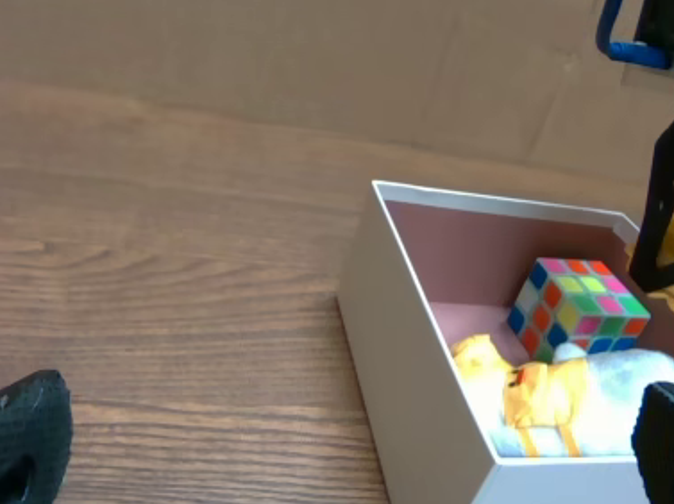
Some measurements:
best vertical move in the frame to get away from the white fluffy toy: up
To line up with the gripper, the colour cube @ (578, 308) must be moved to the left in this image.
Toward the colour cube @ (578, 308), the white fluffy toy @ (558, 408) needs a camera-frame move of 1.5 inches right, 1.3 inches up and 3.1 inches forward.
